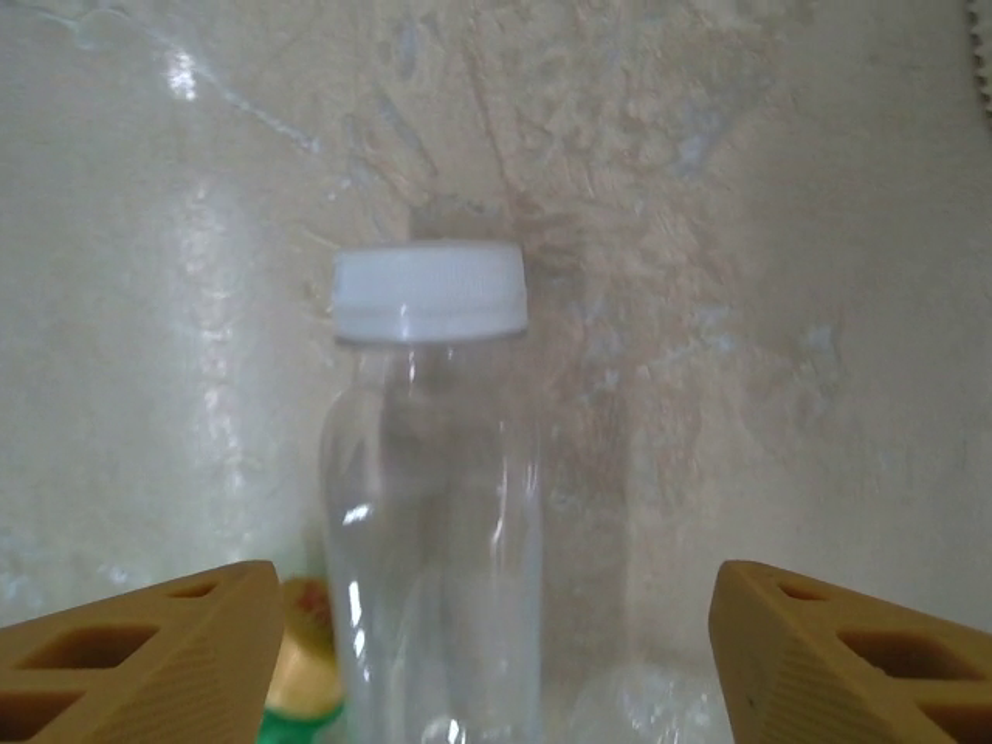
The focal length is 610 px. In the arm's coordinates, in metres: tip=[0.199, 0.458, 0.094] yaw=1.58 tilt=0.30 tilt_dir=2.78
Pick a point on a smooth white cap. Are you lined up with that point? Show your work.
Smooth white cap: pixel (439, 290)
Spot straight below the gripper: (467, 437)
Gap right in the image: about -0.008 m
Gap up in the image: about 0.044 m
Image right, in the arm's axes = (cos(yaw), sin(yaw)) = (cos(1.58), sin(1.58)) = (-0.009, 1.000)
Image up, in the arm's axes = (-sin(yaw), cos(yaw)) = (-1.000, -0.009)
Move = gap right * image right + gap up * image up = -0.008 * (-0.009, 1.000) + 0.044 * (-1.000, -0.009) = (-0.044, -0.008) m
New position = tip + move = (0.199, 0.458) + (-0.044, -0.008) = (0.155, 0.450) m
Length of the move = sqrt((-0.044)^2 + (-0.008)^2) = 0.045 m
Lined up (within 0.02 m)? 0.045 >= 0.02, so no
